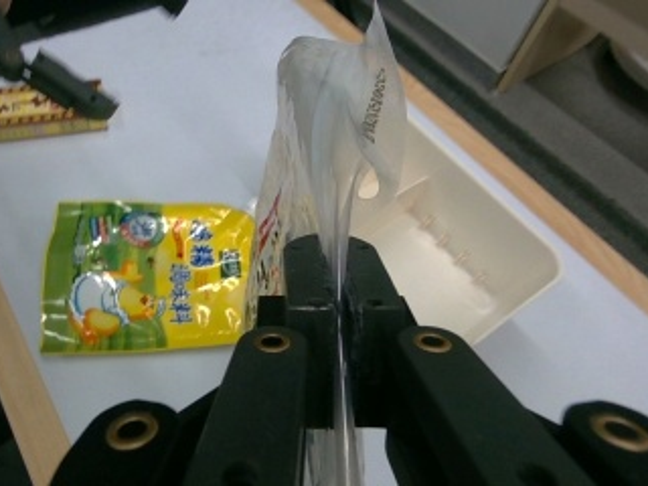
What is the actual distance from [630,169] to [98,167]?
1.607m

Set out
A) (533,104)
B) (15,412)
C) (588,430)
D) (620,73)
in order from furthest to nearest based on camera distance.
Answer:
(620,73) → (533,104) → (15,412) → (588,430)

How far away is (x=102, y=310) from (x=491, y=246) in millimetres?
344

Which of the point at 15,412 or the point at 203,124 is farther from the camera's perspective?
the point at 203,124

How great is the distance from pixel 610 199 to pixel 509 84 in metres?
0.514

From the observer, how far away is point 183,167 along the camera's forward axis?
18.27 inches

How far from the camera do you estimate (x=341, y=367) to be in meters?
0.083

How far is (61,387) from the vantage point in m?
0.332

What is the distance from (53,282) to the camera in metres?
0.344

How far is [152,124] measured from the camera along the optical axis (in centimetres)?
48.8

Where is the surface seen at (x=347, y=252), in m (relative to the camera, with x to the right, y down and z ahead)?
(0.005, 0.002, 0.106)

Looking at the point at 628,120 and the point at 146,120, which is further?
the point at 628,120

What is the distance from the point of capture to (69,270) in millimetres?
350

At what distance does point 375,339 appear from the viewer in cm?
7.9

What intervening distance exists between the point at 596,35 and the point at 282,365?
2213 mm

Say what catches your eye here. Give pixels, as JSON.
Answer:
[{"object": "tray", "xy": [507, 294]}]

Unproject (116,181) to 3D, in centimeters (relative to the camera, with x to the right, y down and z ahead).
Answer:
(-21.7, -6.5, 44.2)

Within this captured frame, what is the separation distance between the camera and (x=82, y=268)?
35.3 cm
